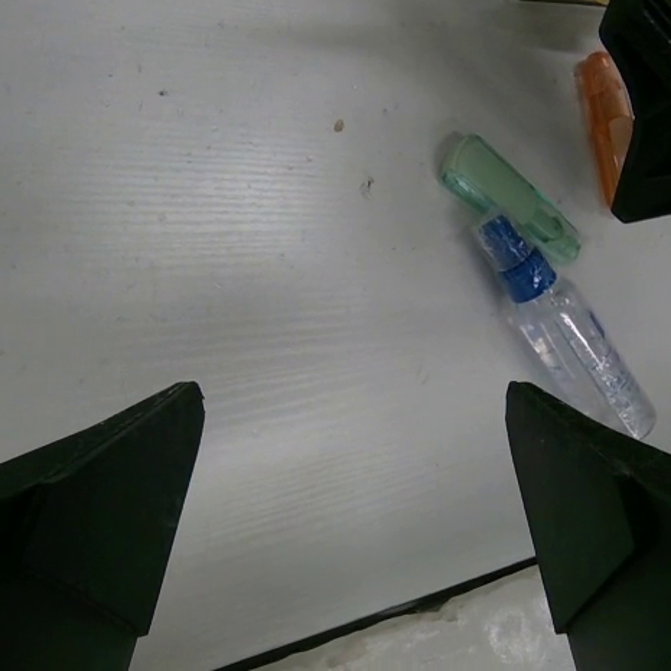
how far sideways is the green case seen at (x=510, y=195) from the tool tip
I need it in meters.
0.070 meters right, roughly.
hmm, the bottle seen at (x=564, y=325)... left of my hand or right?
Should be right.
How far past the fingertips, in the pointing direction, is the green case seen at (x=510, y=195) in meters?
0.131 meters forward.
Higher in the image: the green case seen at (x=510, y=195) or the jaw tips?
The green case seen at (x=510, y=195) is higher in the image.
